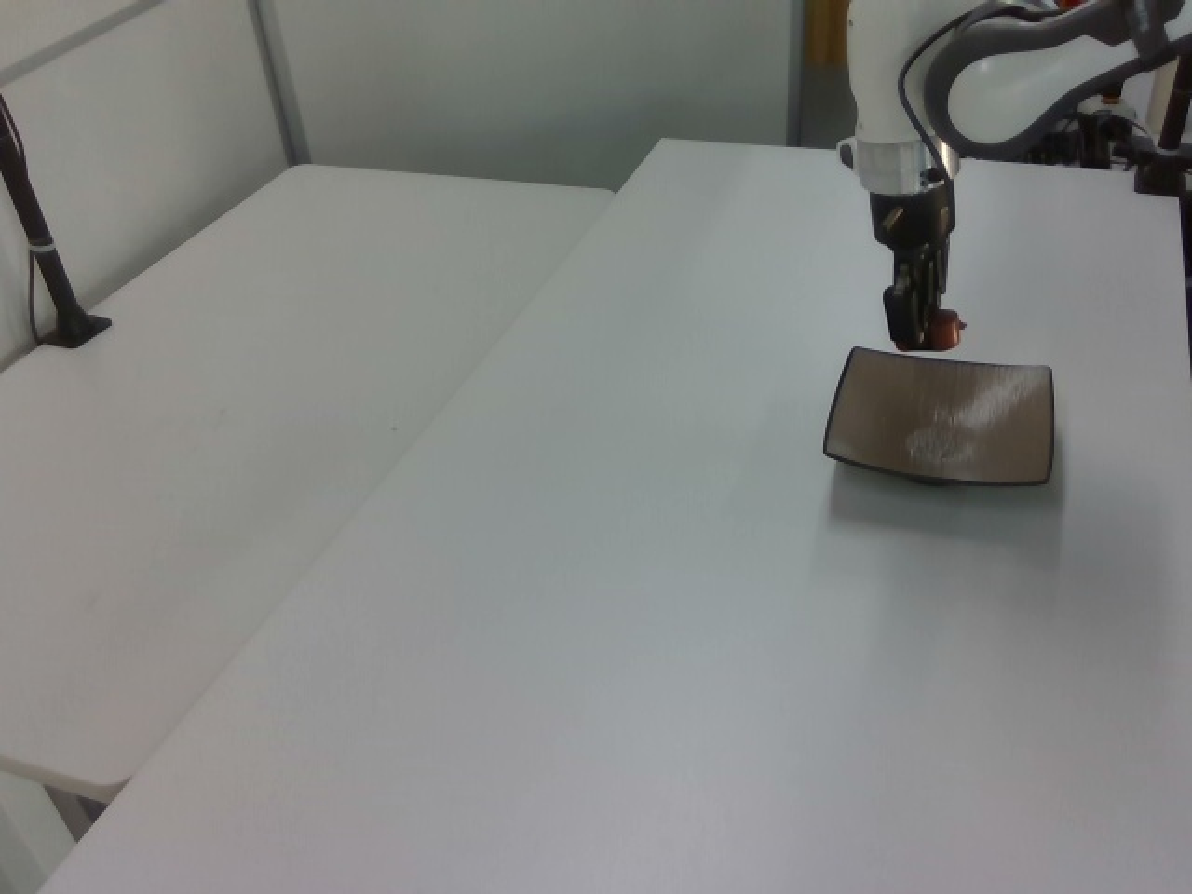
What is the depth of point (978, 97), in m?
0.86
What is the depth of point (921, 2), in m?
0.93
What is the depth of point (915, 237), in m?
1.04
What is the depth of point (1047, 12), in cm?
92.2
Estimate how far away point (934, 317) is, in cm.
113.2
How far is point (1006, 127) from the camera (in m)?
0.87
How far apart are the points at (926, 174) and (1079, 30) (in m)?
0.20
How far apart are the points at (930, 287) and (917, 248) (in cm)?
5.0
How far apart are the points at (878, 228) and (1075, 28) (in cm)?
27.0
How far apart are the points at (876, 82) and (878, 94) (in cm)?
1.0
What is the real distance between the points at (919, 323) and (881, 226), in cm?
9.9
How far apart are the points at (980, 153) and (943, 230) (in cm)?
15.1
